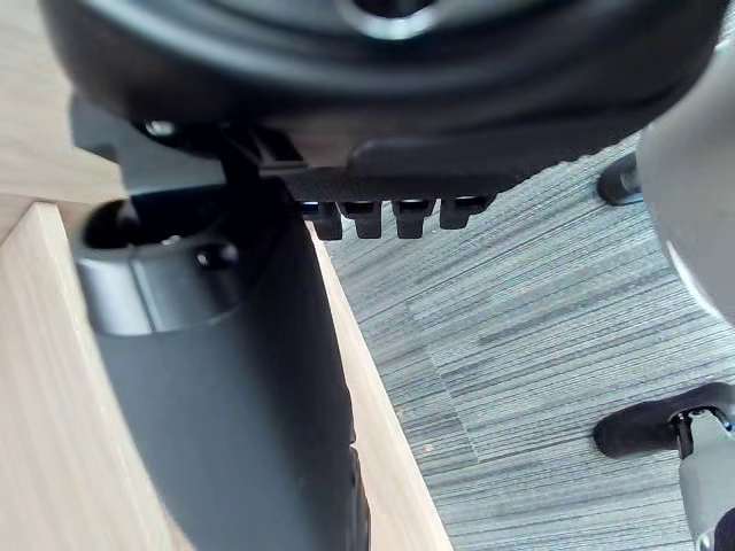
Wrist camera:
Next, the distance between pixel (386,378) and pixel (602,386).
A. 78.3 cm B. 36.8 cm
B
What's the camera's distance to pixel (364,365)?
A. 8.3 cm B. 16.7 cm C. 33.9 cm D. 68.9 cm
D
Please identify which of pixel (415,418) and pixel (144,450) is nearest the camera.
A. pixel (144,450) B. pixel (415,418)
A
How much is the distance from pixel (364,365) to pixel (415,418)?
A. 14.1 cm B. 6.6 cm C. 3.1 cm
A
